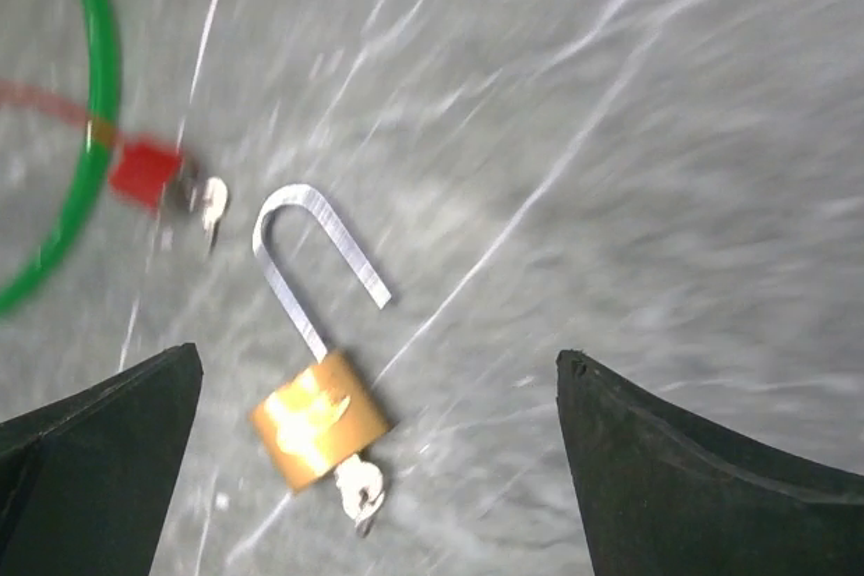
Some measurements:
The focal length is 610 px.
Q: Check the distance from my fingertips to the brass padlock.
A: 144 millimeters
Q: How far forward along the approach axis does the thin key at (215, 195) sit relative to the gripper's fingertips?
A: 158 millimeters
Q: Should you shift left or right to be lined up with the thin key at (215, 195)?
A: left
